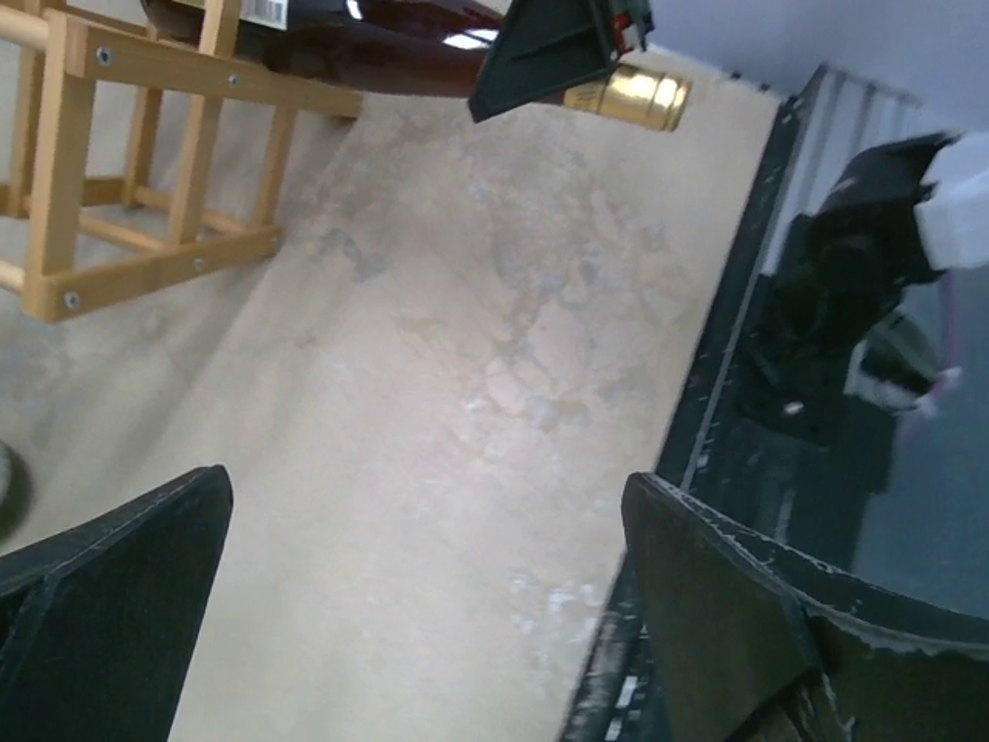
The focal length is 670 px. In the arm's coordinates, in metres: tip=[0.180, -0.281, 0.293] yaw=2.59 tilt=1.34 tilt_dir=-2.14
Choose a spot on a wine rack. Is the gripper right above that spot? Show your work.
Wine rack: pixel (87, 50)
Where the gripper would land: (404, 640)
Gap right in the picture ≈ -0.135 m
Gap up in the picture ≈ 0.183 m
Picture right, in the arm's axes = (cos(yaw), sin(yaw)) = (cos(2.59), sin(2.59)) = (-0.852, 0.524)
Picture up, in the arm's axes = (-sin(yaw), cos(yaw)) = (-0.524, -0.852)
Move = gap right * picture right + gap up * picture up = -0.135 * (-0.852, 0.524) + 0.183 * (-0.524, -0.852) = (0.019, -0.227) m
Target = tip + move = (0.180, -0.281) + (0.019, -0.227) = (0.199, -0.508) m
Length of the move = sqrt(0.019^2 + (-0.227)^2) = 0.228 m
Lined up (within 0.02 m)? 0.228 >= 0.02, so no
